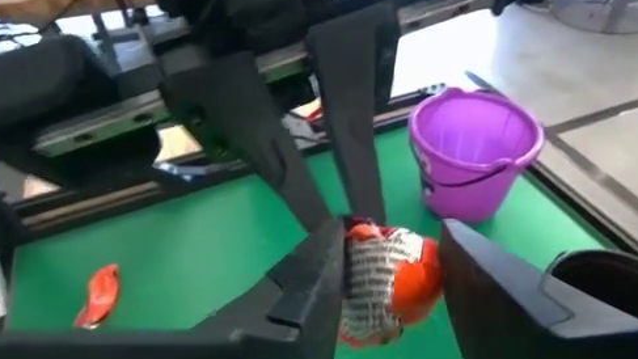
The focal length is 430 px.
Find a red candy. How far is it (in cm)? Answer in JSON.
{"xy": [383, 282], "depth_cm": 10.2}
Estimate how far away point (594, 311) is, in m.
0.063
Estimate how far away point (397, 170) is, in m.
0.681
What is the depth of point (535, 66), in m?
2.773
